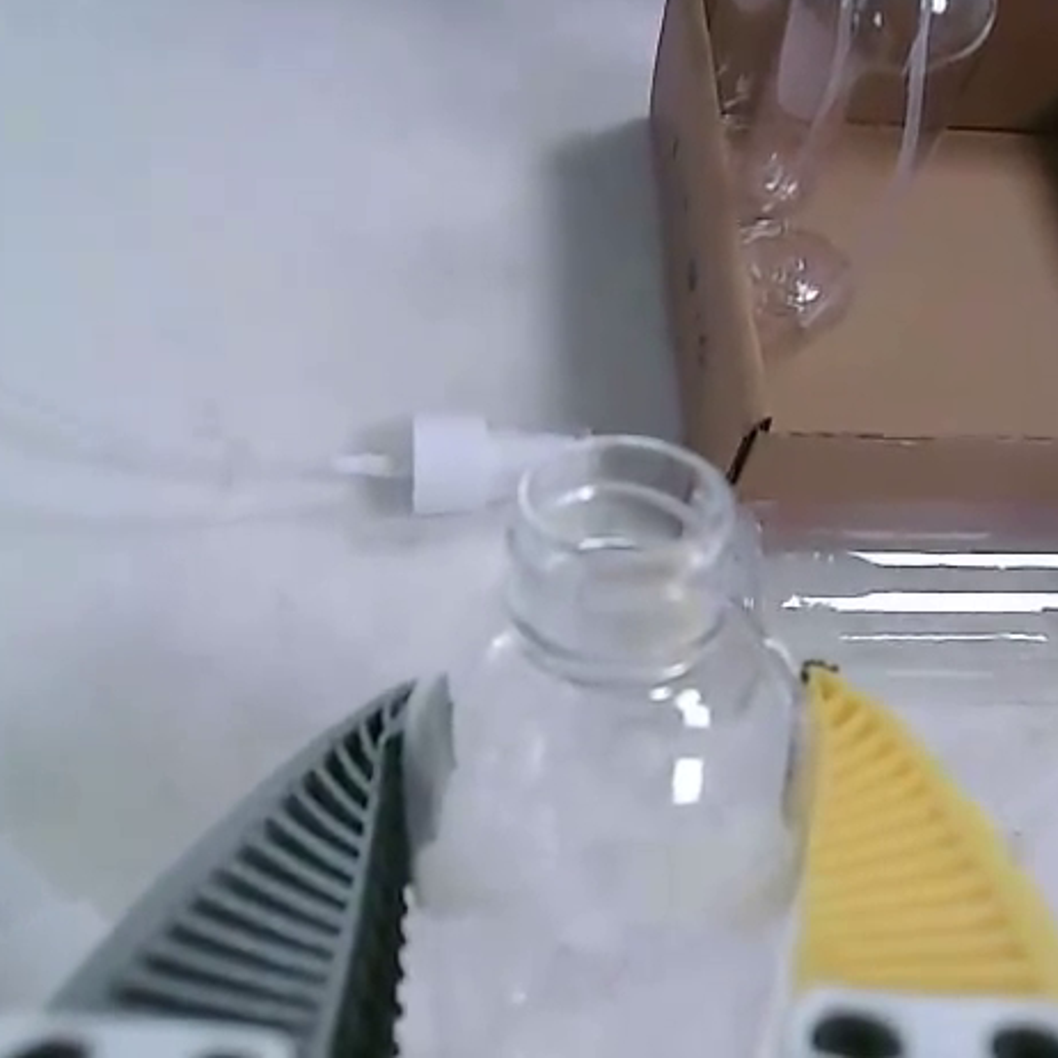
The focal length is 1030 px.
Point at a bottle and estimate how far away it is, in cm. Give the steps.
Location: (990, 621)
Endpoints: (999, 698), (1009, 543)
Size in pixels = sqrt((1009 - 999)^2 + (698 - 543)^2) = 155 px
Physical size ≈ 3.7 cm
Distance = focal length * physical size / size in pixels = 1030 * 3.7 / 155 = 24.6 cm
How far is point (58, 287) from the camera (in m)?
0.268
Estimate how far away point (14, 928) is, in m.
0.189
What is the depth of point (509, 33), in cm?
33.9
